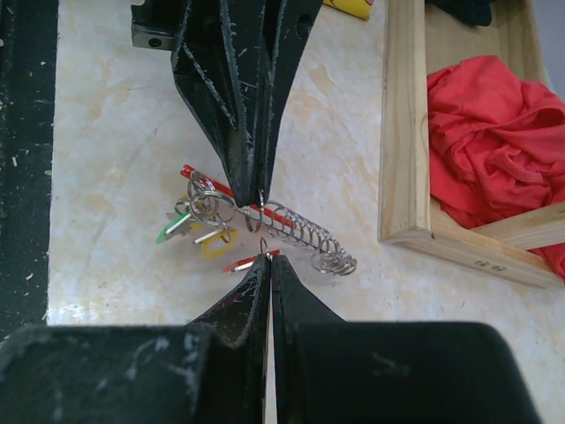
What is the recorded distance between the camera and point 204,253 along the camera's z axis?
10.10 inches

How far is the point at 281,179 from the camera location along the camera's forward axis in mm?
311

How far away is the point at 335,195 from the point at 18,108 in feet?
0.873

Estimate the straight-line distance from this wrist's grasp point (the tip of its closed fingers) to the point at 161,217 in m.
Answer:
0.141

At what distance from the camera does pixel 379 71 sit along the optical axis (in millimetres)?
415

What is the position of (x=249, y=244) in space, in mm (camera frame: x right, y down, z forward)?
(-27, 24, 279)

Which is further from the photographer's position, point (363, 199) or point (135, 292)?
point (363, 199)

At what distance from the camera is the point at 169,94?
292mm

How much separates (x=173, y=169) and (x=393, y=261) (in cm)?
21.7

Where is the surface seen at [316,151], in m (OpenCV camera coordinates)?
(0.033, -0.062, 0.338)

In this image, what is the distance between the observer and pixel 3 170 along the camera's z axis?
23.9 centimetres

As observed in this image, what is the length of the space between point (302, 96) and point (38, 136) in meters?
0.232

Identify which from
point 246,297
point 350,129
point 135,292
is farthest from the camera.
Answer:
point 350,129

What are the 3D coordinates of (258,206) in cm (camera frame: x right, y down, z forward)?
(-1.1, -0.4, 16.4)

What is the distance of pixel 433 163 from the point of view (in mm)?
367

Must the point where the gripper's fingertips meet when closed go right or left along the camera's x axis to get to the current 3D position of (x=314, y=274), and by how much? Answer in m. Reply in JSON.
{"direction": "right", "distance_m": 0.031}

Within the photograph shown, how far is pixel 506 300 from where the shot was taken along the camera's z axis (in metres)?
0.380

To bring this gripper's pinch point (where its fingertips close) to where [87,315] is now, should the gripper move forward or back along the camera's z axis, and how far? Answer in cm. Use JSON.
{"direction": "forward", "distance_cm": 7.1}

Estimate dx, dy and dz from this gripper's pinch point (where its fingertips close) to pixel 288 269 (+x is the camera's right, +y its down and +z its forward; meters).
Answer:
(0.006, -0.001, -0.027)

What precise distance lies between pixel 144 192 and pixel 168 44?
12.0 cm

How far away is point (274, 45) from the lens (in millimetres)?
139

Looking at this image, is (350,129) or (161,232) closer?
(161,232)

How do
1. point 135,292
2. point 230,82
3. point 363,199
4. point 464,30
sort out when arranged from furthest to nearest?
1. point 464,30
2. point 363,199
3. point 135,292
4. point 230,82

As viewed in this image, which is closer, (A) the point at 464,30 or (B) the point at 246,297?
(B) the point at 246,297

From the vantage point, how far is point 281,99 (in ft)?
0.490

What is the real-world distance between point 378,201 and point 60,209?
0.273 meters

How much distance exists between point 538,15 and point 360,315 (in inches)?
24.68
